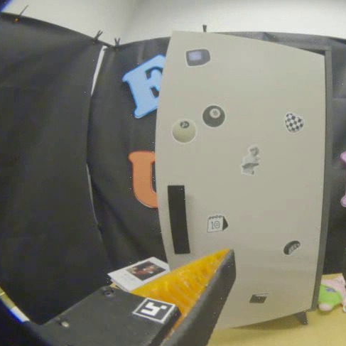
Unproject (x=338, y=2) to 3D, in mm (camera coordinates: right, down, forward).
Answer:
(813, -1248, 785)

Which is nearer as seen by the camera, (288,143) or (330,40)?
(288,143)

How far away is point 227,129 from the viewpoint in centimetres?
40.2

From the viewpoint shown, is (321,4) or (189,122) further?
(321,4)

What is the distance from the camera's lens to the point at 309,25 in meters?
0.876

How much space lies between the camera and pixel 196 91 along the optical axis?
39.1cm

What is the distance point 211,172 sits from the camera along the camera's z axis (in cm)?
40.8

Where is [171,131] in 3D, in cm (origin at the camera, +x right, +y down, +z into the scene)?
(-0.5, -8.0, 39.6)

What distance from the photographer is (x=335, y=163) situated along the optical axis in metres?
0.865

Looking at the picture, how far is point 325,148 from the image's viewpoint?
41.7 centimetres

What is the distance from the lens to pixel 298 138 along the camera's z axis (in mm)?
411

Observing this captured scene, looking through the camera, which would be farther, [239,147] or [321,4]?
[321,4]

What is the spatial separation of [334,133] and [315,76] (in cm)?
63.1

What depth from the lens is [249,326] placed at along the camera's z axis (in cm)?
61.9

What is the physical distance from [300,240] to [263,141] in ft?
0.872

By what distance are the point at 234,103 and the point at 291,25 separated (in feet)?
3.431

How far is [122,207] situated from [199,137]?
94.2 centimetres
